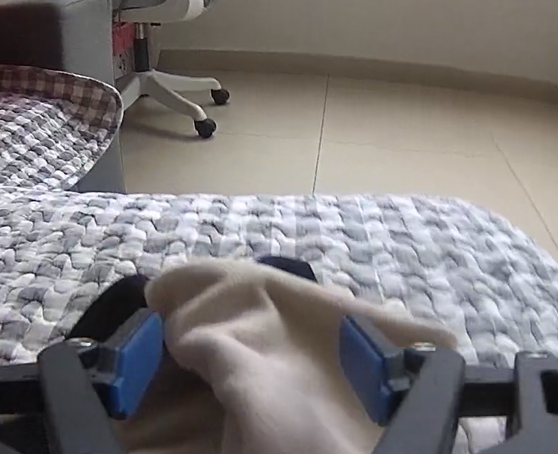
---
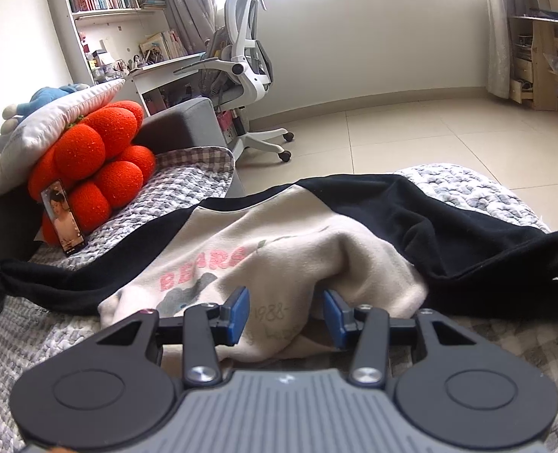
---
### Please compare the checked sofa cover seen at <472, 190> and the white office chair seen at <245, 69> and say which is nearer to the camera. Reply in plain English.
Looks like the checked sofa cover.

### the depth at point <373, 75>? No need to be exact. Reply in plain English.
Maybe 183cm.

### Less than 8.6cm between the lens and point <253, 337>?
No

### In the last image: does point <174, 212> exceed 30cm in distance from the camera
Yes

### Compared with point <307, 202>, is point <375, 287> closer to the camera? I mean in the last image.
Yes

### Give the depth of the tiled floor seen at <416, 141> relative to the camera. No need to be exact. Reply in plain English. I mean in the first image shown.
The depth is 160cm.

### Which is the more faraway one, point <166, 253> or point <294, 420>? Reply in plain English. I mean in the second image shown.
That's point <166, 253>.

